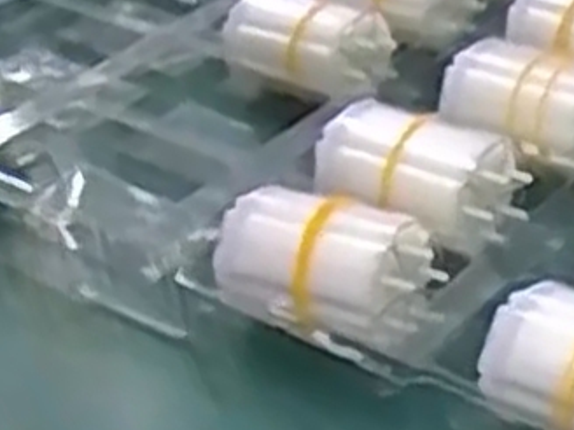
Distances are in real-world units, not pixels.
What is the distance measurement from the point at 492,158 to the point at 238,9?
0.15 metres

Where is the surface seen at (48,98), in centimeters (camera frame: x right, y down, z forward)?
(-9.1, -4.4, 54.1)

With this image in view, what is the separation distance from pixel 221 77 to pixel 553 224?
18.2cm

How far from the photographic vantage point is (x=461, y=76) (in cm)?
47.9

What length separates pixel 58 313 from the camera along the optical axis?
0.46 meters

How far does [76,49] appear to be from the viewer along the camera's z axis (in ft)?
2.04

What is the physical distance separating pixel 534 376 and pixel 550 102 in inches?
4.90

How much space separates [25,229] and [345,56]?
0.423ft

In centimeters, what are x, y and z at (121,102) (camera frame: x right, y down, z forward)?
(-6.4, -4.4, 54.9)

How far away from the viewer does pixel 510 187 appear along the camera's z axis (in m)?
0.44

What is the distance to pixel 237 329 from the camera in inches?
16.99

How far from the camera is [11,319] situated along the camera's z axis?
18.49 inches

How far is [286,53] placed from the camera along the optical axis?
0.52 meters

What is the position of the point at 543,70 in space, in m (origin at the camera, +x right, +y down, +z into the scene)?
(0.085, -0.048, 0.460)

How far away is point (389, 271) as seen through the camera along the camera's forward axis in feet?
1.29

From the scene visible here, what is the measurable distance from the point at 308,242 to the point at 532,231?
0.08 metres

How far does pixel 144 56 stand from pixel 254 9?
0.06 meters

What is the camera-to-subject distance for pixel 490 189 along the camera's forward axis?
0.43 meters
